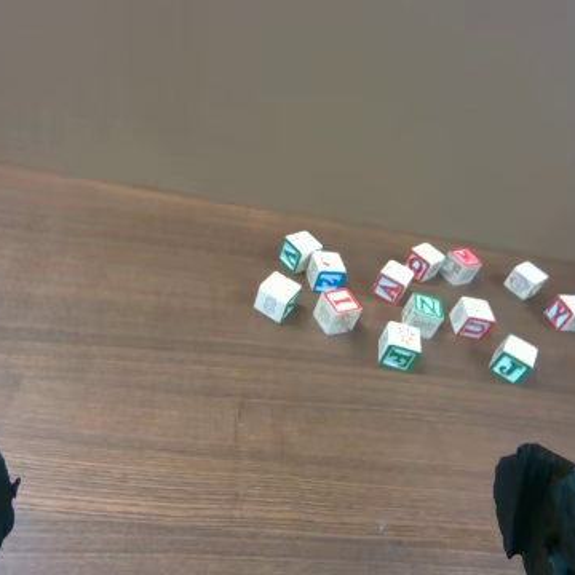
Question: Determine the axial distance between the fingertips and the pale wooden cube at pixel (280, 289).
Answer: Depth-wise, along the approach, the pale wooden cube at pixel (280, 289) lies in front of the fingers by 35.6 cm.

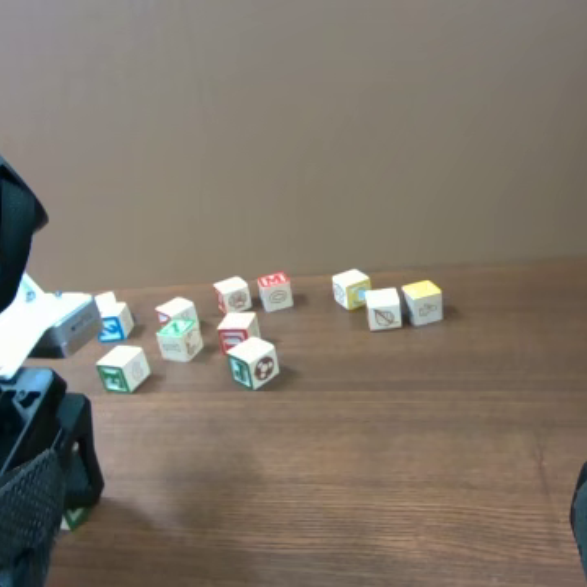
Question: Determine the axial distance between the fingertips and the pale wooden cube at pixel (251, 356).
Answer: Depth-wise, along the approach, the pale wooden cube at pixel (251, 356) lies in front of the fingers by 30.8 cm.

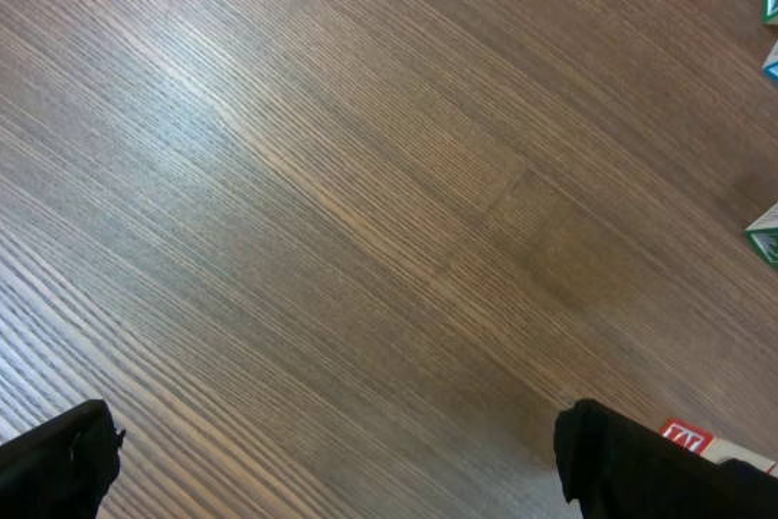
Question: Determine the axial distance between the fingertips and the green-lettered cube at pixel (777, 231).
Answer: Depth-wise, along the approach, the green-lettered cube at pixel (777, 231) lies in front of the fingers by 18.1 cm.

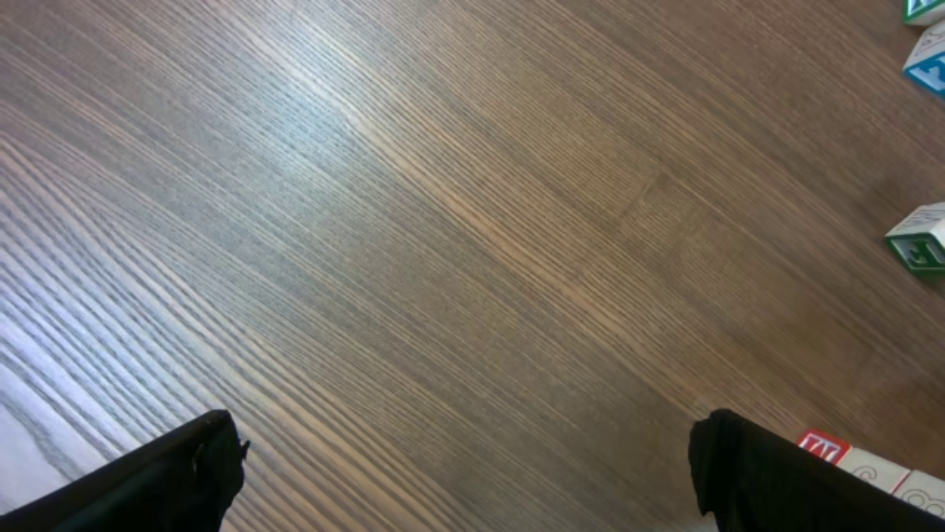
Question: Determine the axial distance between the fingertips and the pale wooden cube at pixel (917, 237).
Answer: Depth-wise, along the approach, the pale wooden cube at pixel (917, 237) lies in front of the fingers by 18.1 cm.

